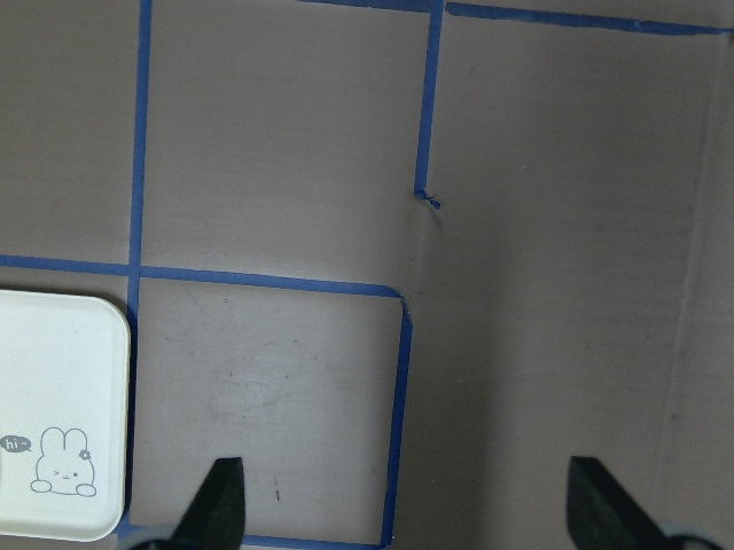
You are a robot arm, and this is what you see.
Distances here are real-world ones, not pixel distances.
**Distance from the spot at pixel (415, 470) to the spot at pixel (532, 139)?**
I get 30.9 centimetres.

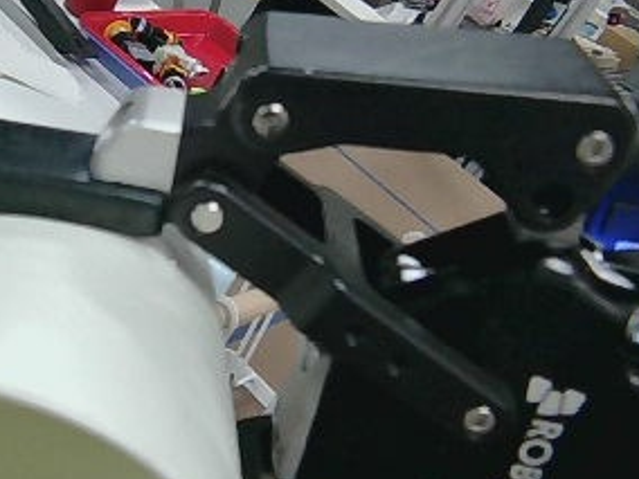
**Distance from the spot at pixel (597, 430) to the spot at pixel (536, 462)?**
I get 1.2 centimetres.

